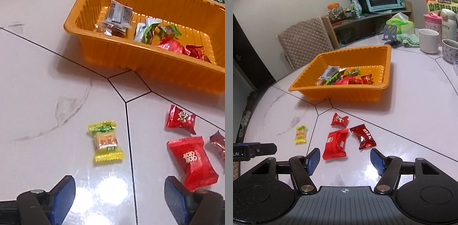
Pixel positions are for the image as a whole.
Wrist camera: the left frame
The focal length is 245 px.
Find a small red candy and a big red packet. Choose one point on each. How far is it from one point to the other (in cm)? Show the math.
Small red candy: at (180, 120), depth ≈ 29.6 cm
Big red packet: at (192, 161), depth ≈ 25.6 cm
Difference across the image ≈ 4.5 cm
Depth difference = 29.6 - 25.6 = 4.0 cm
Straight-line distance = sqrt(difference across the image^2 + depth difference^2) = sqrt(4.5^2 + 4.0^2) = 6.0 cm
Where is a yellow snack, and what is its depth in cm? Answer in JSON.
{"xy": [105, 143], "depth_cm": 25.9}
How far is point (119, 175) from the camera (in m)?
0.259
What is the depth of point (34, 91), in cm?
29.2
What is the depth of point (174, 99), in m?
0.334
